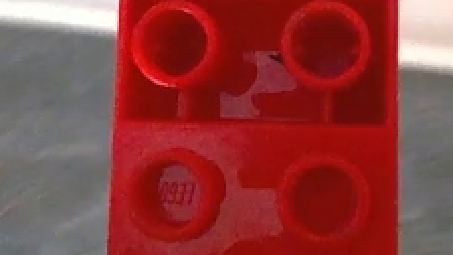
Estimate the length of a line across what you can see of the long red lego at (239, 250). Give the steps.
Actual size ≈ 3.0 cm
Endpoints: (110, 250), (397, 250)
Apparent size = 397 - 110 = 287 px
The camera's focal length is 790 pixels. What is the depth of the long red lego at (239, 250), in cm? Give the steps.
Depth = focal length × actual size / apparent size = 790 × 3.0 / 287 = 8.3 cm
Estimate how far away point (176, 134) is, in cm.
8.5
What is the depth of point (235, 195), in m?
0.083
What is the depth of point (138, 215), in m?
0.083
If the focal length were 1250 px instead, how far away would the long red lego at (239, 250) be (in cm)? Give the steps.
Depth = focal length × actual size / apparent size = 1250 × 3.0 / 287 = 13.1 cm
